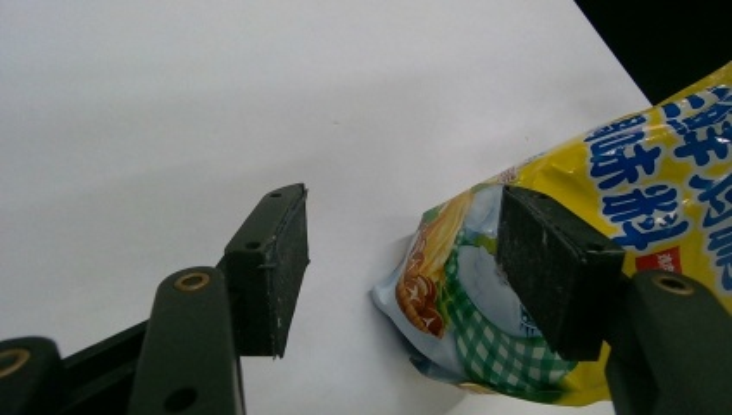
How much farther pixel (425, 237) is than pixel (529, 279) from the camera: 4 in.
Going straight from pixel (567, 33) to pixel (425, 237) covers 18 in.
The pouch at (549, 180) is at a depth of 6 in.
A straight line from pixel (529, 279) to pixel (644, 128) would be 3 in long.
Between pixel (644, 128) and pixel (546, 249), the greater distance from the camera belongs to pixel (644, 128).
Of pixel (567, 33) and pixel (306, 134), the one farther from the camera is pixel (567, 33).
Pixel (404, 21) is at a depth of 13 in.
